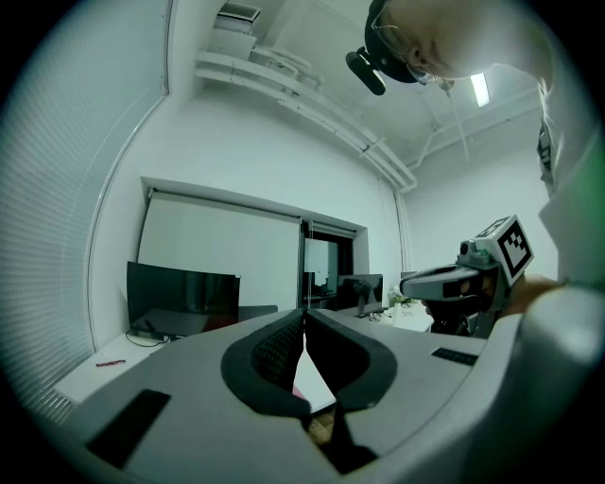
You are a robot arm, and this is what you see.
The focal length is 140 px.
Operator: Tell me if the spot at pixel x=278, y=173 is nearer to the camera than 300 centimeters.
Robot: Yes.
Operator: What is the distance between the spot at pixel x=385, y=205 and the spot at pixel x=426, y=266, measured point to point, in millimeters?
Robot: 1407 millimeters.
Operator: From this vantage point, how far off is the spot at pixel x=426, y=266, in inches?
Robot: 85.1 inches.
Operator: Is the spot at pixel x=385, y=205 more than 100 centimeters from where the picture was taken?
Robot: Yes.
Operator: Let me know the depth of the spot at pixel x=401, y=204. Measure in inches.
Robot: 100.6 inches.
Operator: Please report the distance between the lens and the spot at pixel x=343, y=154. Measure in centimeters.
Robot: 187.5 centimeters.
